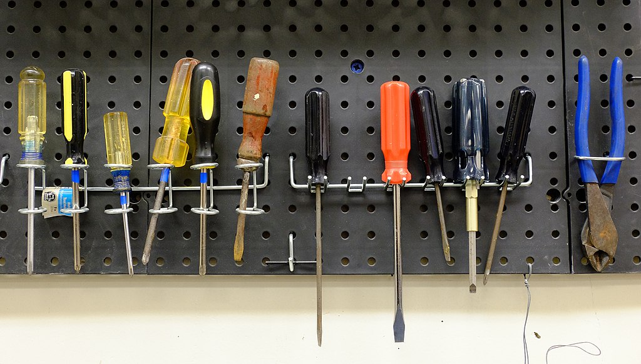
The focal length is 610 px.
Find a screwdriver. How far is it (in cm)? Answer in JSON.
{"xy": [396, 175], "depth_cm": 61.1}
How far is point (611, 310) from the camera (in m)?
0.673
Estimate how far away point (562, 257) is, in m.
0.646
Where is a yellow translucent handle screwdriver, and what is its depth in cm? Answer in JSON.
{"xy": [171, 136], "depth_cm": 61.8}
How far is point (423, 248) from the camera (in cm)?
64.8
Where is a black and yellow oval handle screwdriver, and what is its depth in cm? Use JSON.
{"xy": [205, 139], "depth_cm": 61.0}
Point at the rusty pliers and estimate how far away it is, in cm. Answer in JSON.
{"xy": [599, 192], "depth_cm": 63.0}
